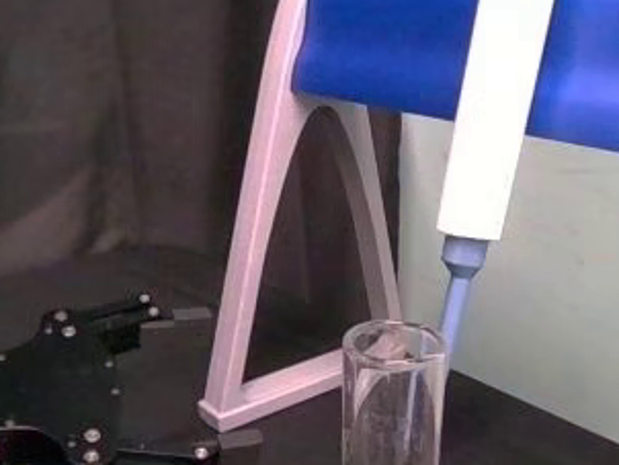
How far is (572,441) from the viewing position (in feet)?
1.625

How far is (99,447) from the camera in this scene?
1.007 feet

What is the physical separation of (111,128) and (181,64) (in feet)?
0.299

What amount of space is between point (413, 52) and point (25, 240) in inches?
19.63

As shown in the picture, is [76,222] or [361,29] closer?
[361,29]

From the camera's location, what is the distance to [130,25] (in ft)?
2.480

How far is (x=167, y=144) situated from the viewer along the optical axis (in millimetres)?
812

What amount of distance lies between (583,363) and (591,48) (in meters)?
0.586

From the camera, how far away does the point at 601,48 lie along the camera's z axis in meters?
0.321

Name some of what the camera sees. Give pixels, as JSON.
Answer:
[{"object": "tube", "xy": [394, 429]}]

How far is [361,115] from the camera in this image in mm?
503

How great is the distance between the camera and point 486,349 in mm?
936

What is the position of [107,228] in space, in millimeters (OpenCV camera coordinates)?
(-203, -4, 817)

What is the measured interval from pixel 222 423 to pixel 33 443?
0.197 m

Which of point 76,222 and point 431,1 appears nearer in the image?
point 431,1

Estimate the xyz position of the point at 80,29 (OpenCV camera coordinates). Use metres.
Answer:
(-0.205, -0.182, 0.733)

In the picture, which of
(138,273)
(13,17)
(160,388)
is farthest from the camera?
(138,273)

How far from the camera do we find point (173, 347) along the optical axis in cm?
60.5
